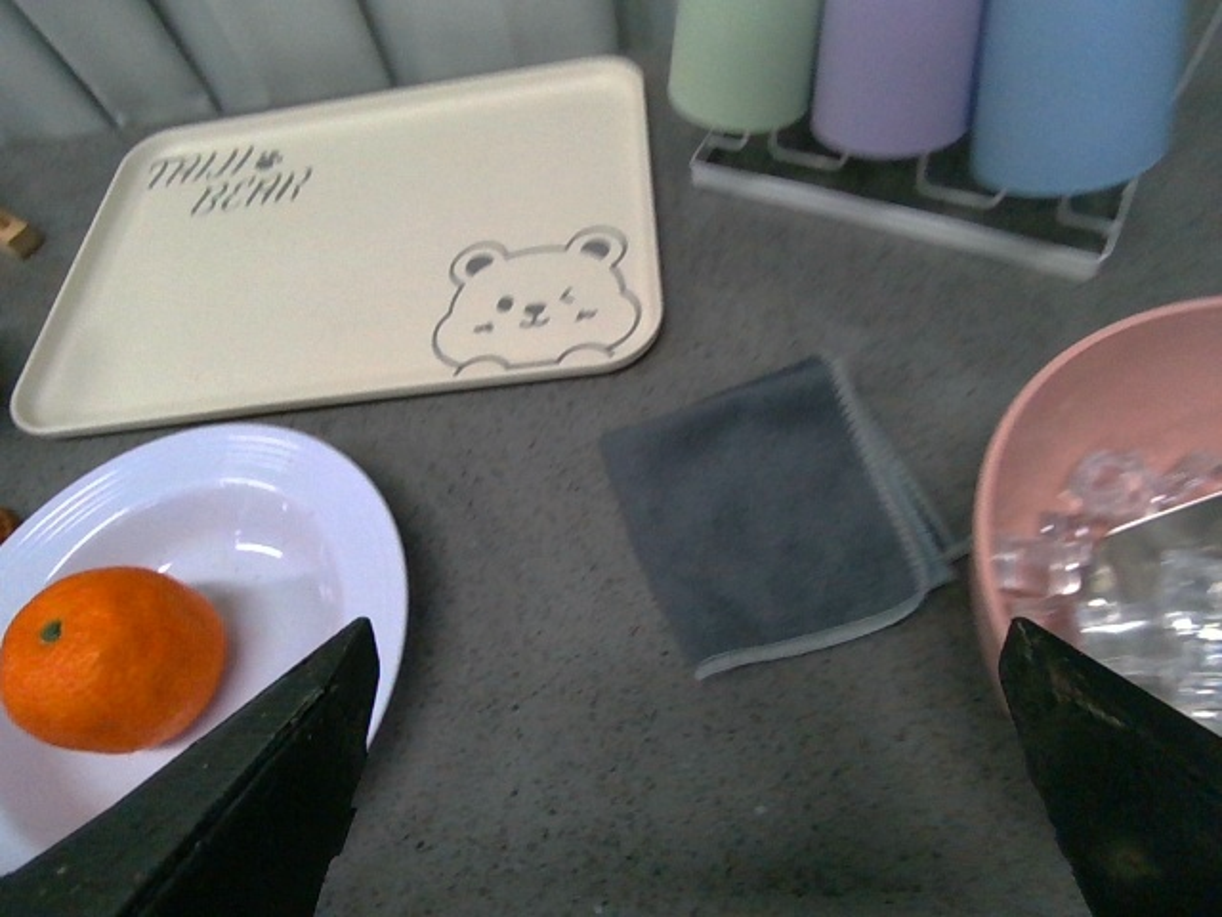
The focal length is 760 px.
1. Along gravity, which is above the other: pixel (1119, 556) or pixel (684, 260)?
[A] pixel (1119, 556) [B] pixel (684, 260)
A
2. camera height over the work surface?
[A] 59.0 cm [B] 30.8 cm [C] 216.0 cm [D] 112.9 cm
B
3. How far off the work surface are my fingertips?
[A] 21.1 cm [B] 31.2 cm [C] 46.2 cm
A
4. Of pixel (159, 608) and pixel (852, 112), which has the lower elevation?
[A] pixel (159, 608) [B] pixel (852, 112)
A
